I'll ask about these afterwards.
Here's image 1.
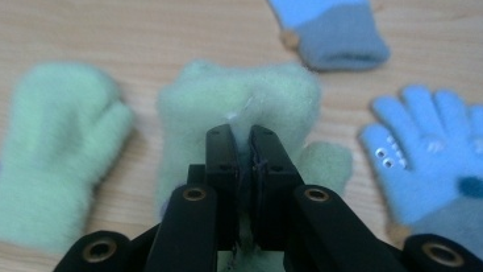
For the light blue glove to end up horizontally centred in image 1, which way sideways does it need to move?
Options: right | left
left
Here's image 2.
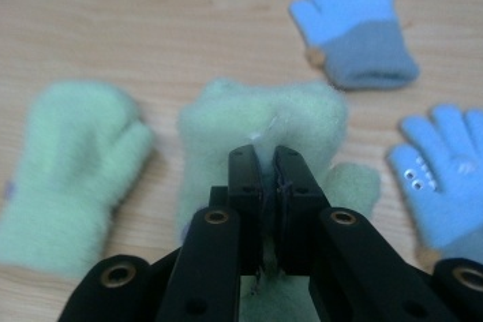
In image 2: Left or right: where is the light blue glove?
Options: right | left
right
